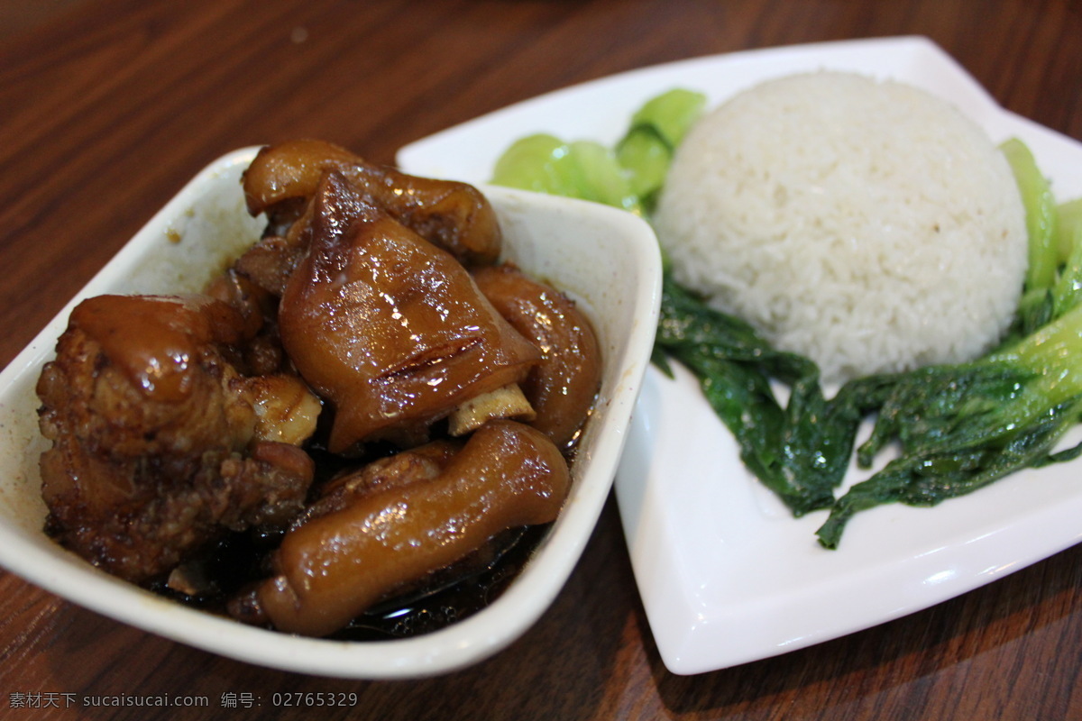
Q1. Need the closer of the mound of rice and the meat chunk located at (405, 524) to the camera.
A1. It's the meat chunk.

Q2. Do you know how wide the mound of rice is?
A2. 0.112 m wide.

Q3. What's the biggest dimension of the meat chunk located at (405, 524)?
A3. It comes to about 0.060 m.

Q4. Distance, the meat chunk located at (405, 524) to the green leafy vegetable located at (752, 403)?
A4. About 0.130 m apart.

